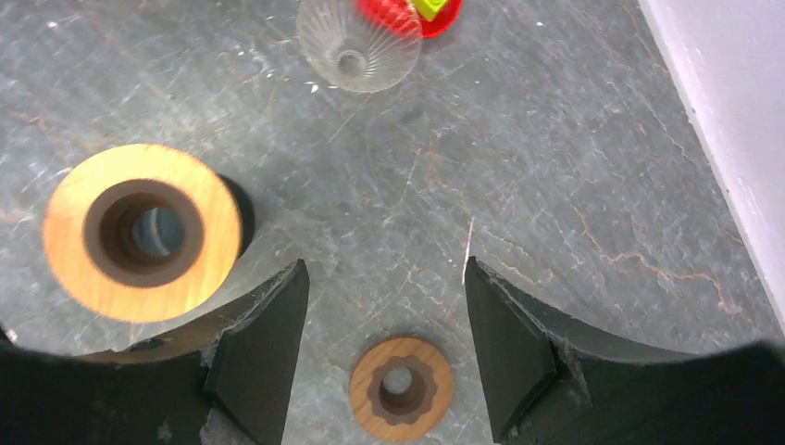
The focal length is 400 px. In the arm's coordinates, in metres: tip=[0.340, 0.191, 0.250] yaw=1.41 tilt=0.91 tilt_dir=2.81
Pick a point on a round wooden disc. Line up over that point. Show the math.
Round wooden disc: pixel (148, 164)
Going straight down, the gripper lands at: (337, 241)
Gap right in the image ≈ -0.117 m
Gap up in the image ≈ 0.050 m
Image right, in the arm's axes = (cos(yaw), sin(yaw)) = (cos(1.41), sin(1.41)) = (0.160, 0.987)
Image up, in the arm's axes = (-sin(yaw), cos(yaw)) = (-0.987, 0.160)
Move = gap right × image right + gap up × image up = -0.117 × (0.160, 0.987) + 0.050 × (-0.987, 0.160) = (-0.068, -0.107) m
Target = tip + move = (0.340, 0.191) + (-0.068, -0.107) = (0.272, 0.084) m
Distance to move = √((-0.068)² + (-0.107)²) = 0.127 m
Lined up already (within 0.02 m)? 0.127 ≥ 0.02, so no
